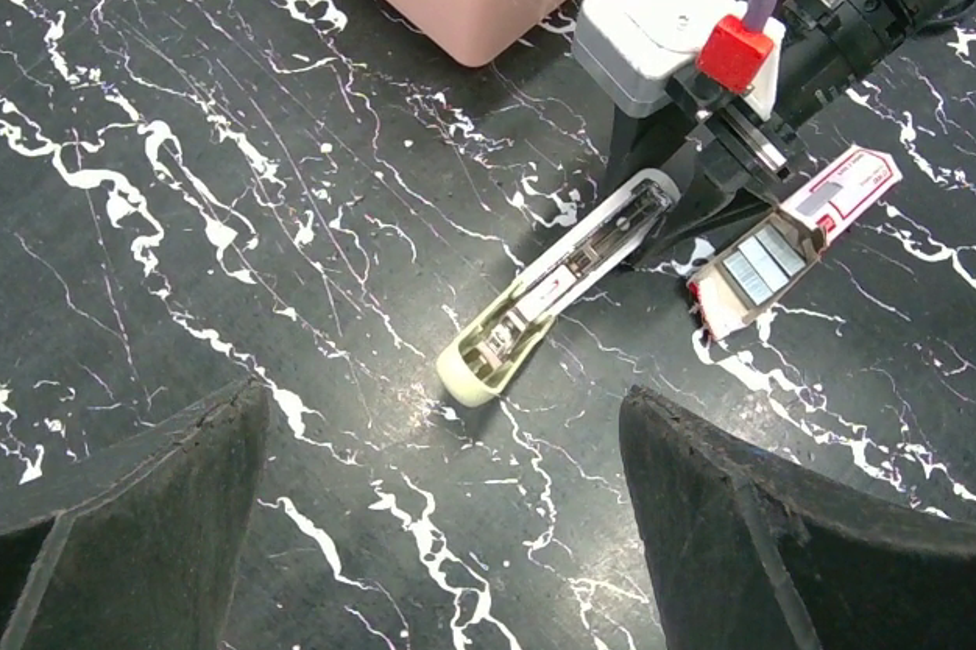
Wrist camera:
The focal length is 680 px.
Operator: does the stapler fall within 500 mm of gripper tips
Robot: yes
